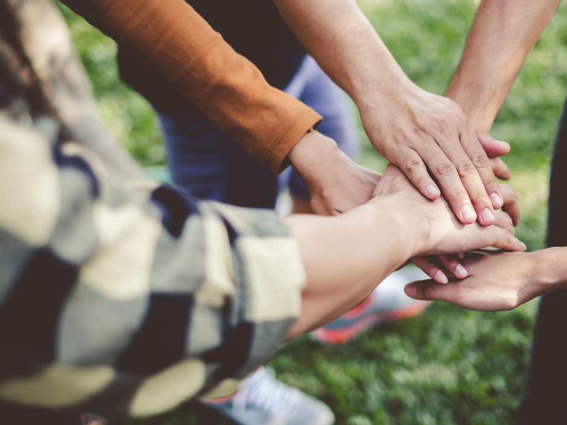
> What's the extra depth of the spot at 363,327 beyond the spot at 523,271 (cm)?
39.3
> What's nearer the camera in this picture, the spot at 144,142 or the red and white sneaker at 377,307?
red and white sneaker at 377,307
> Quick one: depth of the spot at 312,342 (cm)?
91.5
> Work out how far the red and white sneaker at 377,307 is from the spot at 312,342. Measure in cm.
12.7
